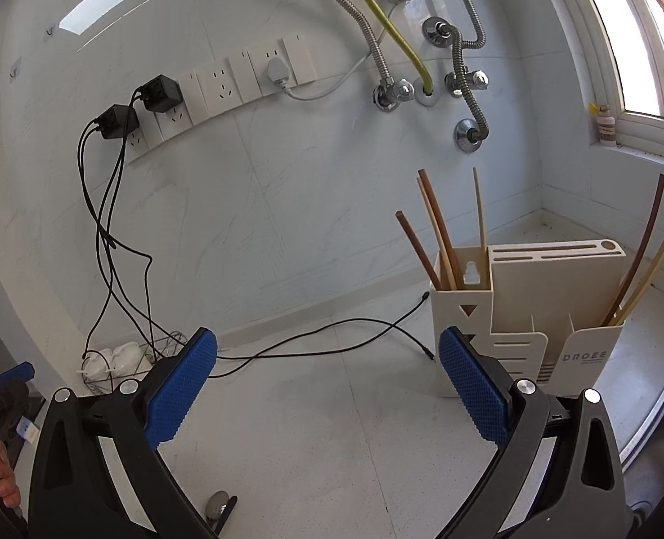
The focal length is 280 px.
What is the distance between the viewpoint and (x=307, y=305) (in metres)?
0.518

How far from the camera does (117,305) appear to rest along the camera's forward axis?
0.456 metres

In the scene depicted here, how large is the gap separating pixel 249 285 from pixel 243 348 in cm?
13.3

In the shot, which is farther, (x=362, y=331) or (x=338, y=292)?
(x=338, y=292)

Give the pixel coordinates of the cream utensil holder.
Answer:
[527, 329]

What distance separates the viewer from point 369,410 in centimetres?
32.3

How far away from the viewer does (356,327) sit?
1.555 ft

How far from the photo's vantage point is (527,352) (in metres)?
0.209

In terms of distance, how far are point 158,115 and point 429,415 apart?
22.48 inches

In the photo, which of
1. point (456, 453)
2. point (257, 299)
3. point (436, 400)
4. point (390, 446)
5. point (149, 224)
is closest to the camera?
point (456, 453)

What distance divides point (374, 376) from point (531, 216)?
51.4 cm

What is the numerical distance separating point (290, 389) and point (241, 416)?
0.089 metres

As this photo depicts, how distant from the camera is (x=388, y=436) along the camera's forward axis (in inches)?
11.06

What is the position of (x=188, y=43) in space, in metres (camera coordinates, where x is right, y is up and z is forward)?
(-0.227, 0.353, 0.281)

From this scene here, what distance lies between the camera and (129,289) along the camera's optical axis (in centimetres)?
44.6

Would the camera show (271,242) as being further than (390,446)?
Yes

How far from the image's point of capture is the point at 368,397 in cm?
34.1

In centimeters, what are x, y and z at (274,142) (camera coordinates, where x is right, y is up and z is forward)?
(-8.8, 19.3, 38.6)
